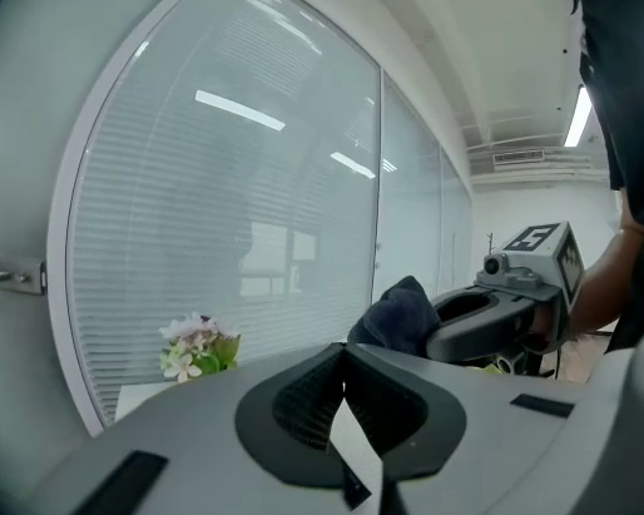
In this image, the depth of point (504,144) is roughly 1.96m.
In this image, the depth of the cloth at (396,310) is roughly 0.12m.
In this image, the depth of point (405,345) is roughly 0.12m.
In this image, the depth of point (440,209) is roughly 1.46m.
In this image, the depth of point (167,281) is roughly 0.40m.
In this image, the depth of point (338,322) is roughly 0.76m.
